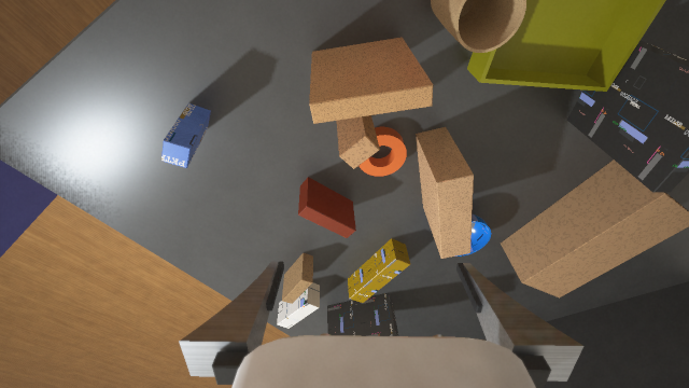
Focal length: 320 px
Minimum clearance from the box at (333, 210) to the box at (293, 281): 11.8 cm
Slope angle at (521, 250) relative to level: 90 deg
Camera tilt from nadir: 41 deg
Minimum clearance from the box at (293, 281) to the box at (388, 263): 8.8 cm
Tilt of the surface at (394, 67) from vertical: 0 deg
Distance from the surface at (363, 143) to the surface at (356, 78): 6.6 cm
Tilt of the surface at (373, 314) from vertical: 0 deg
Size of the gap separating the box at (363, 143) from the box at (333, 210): 8.8 cm
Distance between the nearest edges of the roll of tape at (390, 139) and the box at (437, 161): 1.6 cm
